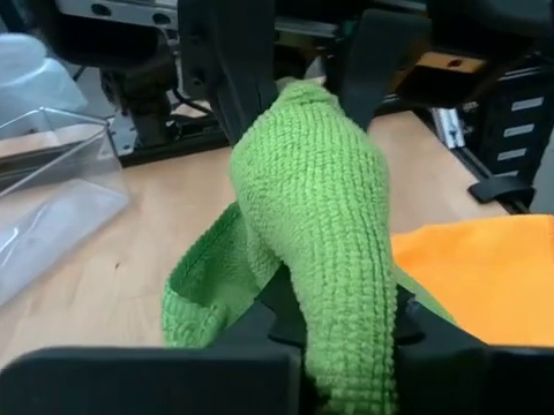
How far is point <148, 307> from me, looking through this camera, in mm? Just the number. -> 336
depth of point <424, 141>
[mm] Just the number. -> 466
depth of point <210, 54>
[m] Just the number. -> 0.121
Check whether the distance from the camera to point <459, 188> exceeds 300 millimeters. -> yep
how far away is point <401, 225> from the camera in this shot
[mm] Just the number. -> 361
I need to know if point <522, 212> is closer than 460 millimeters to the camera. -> yep
